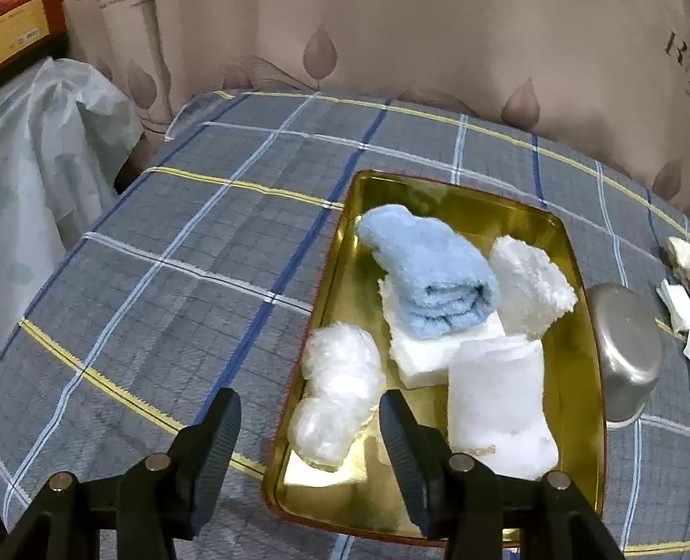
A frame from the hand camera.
<question>Is the spot at (195, 431) or the spot at (244, 105) the nearer one?</question>
<answer>The spot at (195, 431)</answer>
<question>Is the spot at (37, 221) or the spot at (223, 546) the nearer one?</question>
<answer>The spot at (223, 546)</answer>
<question>Is the spot at (291, 526) or the spot at (390, 267) the nearer one?</question>
<answer>The spot at (291, 526)</answer>
<question>Estimate the distance between the camera and the spot at (281, 376).</question>
<answer>Approximately 20.0 cm</answer>
<question>what's the real distance the spot at (195, 431) to the spot at (390, 267)</question>
<answer>Approximately 14.5 cm</answer>
